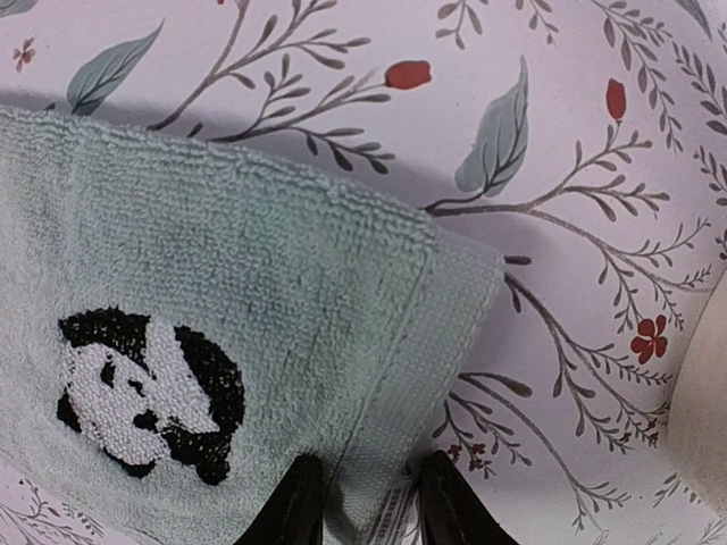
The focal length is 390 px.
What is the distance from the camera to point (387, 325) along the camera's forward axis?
7.9 cm

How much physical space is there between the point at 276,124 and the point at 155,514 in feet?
0.41

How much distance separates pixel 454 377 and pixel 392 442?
2.2cm

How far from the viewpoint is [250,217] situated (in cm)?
7.5

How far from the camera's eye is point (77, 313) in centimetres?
8.0

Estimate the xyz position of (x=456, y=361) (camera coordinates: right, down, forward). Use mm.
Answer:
(19, 20, 80)

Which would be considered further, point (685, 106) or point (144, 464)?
point (144, 464)

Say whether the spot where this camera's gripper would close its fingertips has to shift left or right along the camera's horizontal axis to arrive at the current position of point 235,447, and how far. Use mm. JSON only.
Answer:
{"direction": "left", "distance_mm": 35}

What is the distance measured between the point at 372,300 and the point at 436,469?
0.142 ft

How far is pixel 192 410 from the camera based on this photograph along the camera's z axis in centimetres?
8.6

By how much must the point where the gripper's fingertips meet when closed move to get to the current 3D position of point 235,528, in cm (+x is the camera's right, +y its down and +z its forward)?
(-4.1, 2.8, 0.4)

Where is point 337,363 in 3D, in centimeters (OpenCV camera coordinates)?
(-0.6, 2.0, 8.2)

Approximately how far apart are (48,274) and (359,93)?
0.09m

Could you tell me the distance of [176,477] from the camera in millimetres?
93

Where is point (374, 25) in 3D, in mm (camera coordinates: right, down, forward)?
(2, -52, 71)

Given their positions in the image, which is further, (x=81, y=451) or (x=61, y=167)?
(x=81, y=451)

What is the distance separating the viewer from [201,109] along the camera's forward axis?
0.246ft

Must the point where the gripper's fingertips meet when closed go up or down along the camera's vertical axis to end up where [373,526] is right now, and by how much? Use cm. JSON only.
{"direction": "down", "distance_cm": 2.1}

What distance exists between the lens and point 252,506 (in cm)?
9.4

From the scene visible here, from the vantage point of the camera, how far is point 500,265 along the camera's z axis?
0.249 ft

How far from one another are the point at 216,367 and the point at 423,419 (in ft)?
0.16

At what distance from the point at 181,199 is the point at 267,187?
19 millimetres

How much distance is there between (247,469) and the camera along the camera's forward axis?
9.0 cm

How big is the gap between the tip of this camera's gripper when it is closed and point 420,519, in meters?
0.02

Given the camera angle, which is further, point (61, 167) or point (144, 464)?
point (144, 464)
